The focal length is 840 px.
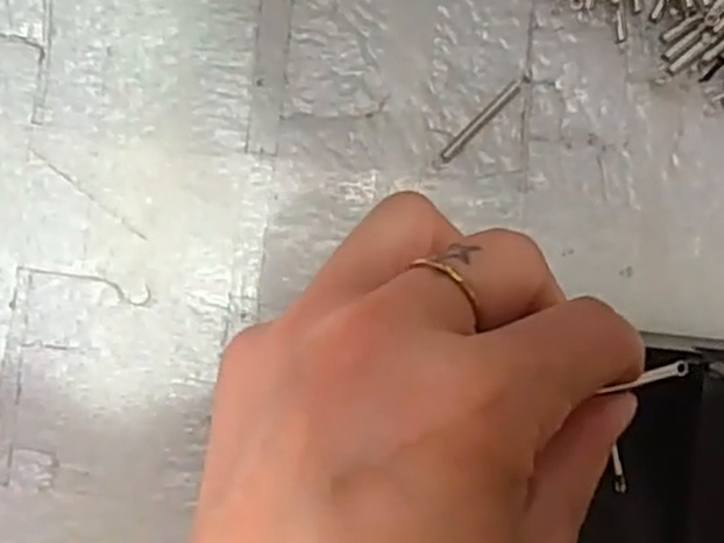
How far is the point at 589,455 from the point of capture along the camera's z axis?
0.621 feet

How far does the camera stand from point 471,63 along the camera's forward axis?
0.244 meters

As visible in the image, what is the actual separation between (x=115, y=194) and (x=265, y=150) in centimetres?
4.4

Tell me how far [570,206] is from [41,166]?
15.1 cm

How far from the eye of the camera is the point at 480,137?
0.244m

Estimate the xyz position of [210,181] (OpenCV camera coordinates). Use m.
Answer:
(-0.043, -0.026, 0.241)

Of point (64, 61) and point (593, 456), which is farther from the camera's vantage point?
point (64, 61)

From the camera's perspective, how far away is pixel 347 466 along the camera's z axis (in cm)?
14.8

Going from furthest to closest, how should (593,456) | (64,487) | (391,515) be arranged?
(64,487)
(593,456)
(391,515)

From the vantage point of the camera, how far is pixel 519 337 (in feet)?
0.500

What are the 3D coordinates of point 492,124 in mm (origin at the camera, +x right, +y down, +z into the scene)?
(38, -42, 244)

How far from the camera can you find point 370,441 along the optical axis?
14.6 cm

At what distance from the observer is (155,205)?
0.240m

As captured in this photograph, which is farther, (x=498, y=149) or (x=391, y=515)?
(x=498, y=149)

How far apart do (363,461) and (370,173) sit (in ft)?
0.373

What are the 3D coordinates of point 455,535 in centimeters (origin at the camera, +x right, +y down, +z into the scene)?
(1.6, 4.6, 14.6)

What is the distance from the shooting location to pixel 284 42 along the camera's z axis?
0.244 meters

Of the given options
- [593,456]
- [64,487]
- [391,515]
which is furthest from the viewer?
[64,487]

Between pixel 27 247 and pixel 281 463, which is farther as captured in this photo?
pixel 27 247

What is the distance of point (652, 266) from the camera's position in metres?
0.244

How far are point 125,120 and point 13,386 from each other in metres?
0.081

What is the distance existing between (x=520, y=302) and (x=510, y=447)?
3.8 cm

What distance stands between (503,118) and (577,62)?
2.7cm
